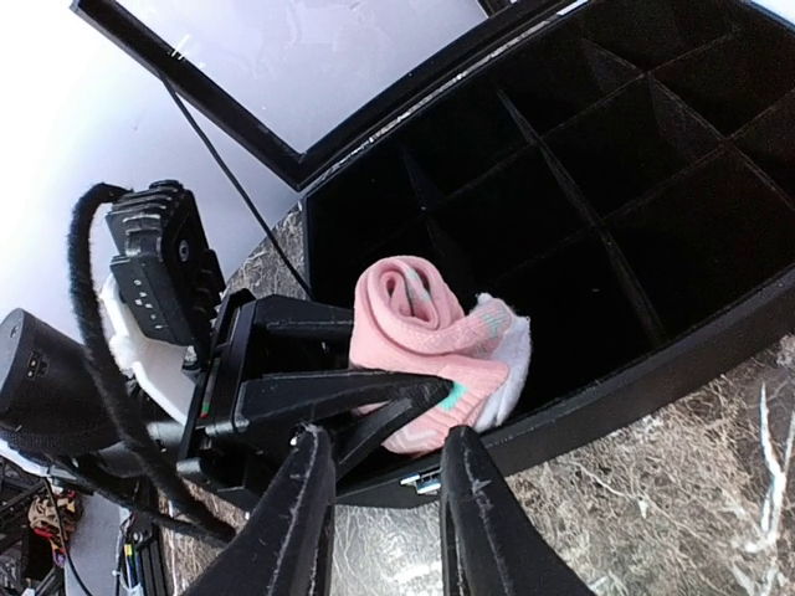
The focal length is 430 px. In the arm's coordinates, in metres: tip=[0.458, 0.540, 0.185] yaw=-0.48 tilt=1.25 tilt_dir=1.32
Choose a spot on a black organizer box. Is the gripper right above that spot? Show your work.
Black organizer box: at (695, 340)
Where the gripper would land: (571, 495)
Offset right in the image ≈ 0.072 m
Offset up in the image ≈ 0.037 m
Image right, in the arm's axes = (cos(yaw), sin(yaw)) = (cos(-0.48), sin(-0.48)) = (0.887, -0.462)
Image up, in the arm's axes = (-sin(yaw), cos(yaw)) = (0.462, 0.887)
Move = offset right × image right + offset up × image up = 0.072 × (0.887, -0.462) + 0.037 × (0.462, 0.887) = (0.081, 0.000) m
Goal = tip + move = (0.458, 0.540) + (0.081, 0.000) = (0.539, 0.540) m
Length of the move = √(0.081² + 0.000²) = 0.081 m
Lined up (within 0.02 m)? 0.081 ≥ 0.02, so no
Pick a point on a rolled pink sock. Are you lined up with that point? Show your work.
Rolled pink sock: at (430, 355)
Where the gripper would land: (571, 495)
Offset right in the image ≈ -0.017 m
Offset up in the image ≈ 0.044 m
Image right, in the arm's axes = (cos(yaw), sin(yaw)) = (cos(-0.48), sin(-0.48)) = (0.887, -0.462)
Image up, in the arm's axes = (-sin(yaw), cos(yaw)) = (0.462, 0.887)
Move = offset right × image right + offset up × image up = -0.017 × (0.887, -0.462) + 0.044 × (0.462, 0.887) = (0.005, 0.047) m
Goal = tip + move = (0.458, 0.540) + (0.005, 0.047) = (0.463, 0.587) m
Length of the move = √(0.005² + 0.047²) = 0.047 m
Lined up (within 0.02 m)? 0.047 ≥ 0.02, so no
